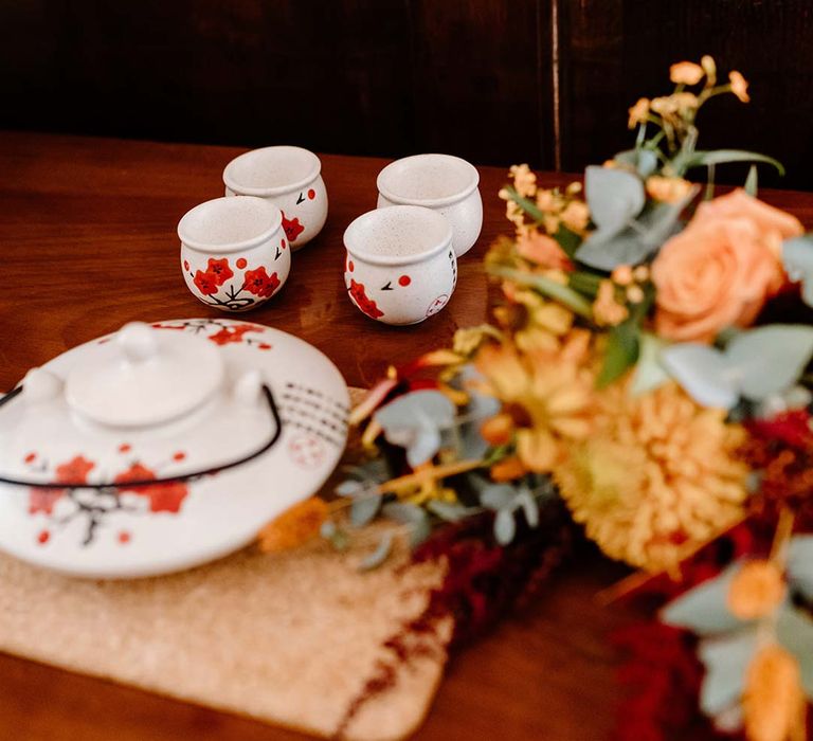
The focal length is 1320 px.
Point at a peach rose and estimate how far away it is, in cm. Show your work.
Location: (720, 268)
Edges: (663, 335), (772, 208)
Span in the image = √((772 - 663)² + (335 - 208)²) = 167 px
Real span ≈ 7.4 cm
Depth = focal length × real span / span in the image = 1320 × 7.4 / 167 = 58.5 cm
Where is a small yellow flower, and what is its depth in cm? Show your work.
Location: (538, 400)
Edges: (504, 345), (561, 452)
Span in the image = √((561 - 504)² + (452 - 345)²) = 121 px
Real span ≈ 5.4 cm
Depth = focal length × real span / span in the image = 1320 × 5.4 / 121 = 58.9 cm
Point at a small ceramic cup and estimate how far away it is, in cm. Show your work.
Location: (400, 264)
Edges: (400, 205), (400, 323)
Span in the image = 323 - 205 = 118 px
Real span ≈ 7.0 cm
Depth = focal length × real span / span in the image = 1320 × 7.0 / 118 = 78.3 cm
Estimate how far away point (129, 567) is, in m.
0.612
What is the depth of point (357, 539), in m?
0.666
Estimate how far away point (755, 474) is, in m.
0.577
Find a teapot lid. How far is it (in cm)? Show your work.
Location: (143, 377)
Edges: (65, 392), (221, 362)
Span in the image = √((221 - 65)² + (392 - 362)²) = 159 px
Real span ≈ 7.7 cm
Depth = focal length × real span / span in the image = 1320 × 7.7 / 159 = 63.9 cm
